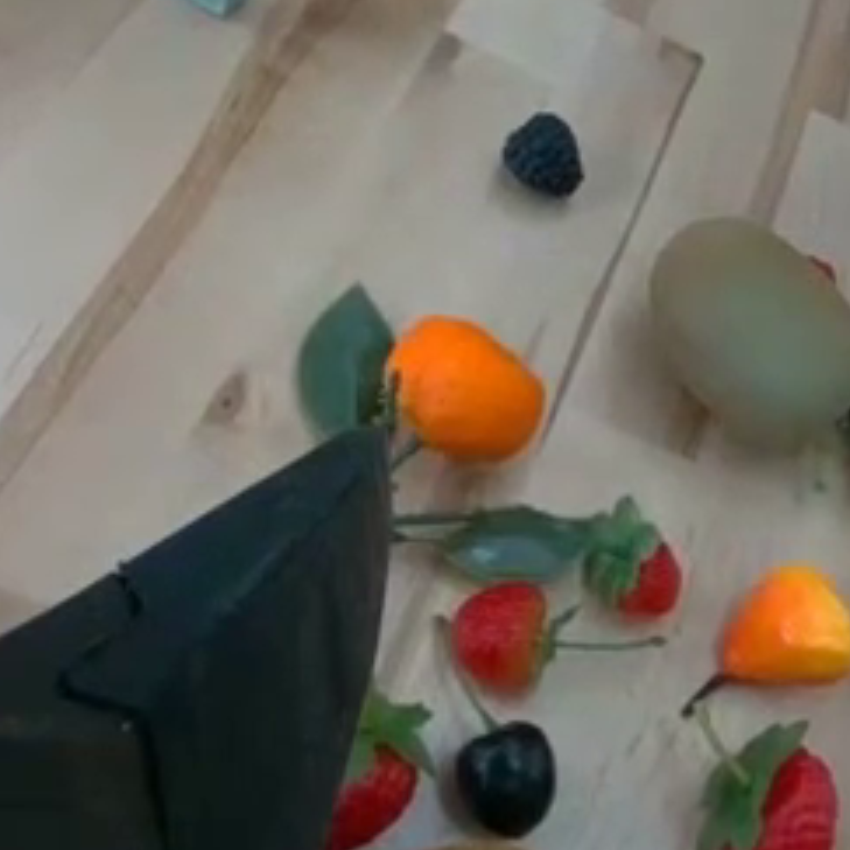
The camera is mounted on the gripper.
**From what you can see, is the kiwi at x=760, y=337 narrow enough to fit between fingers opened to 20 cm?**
Yes

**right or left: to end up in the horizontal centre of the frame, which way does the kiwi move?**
Left

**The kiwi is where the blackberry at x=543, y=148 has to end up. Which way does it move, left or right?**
Right

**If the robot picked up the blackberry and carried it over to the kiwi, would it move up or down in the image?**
Down

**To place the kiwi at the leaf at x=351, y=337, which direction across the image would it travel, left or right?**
Left

